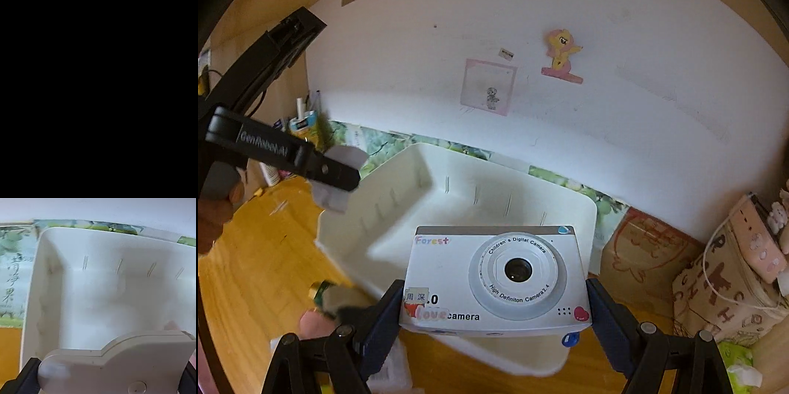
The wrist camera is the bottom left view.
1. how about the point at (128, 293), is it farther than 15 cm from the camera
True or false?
True.
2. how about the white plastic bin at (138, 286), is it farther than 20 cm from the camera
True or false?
True.
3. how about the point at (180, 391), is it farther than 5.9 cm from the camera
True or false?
True.
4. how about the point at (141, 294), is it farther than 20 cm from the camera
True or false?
True.
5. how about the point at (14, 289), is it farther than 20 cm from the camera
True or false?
True.
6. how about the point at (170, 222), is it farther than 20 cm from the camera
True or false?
True.
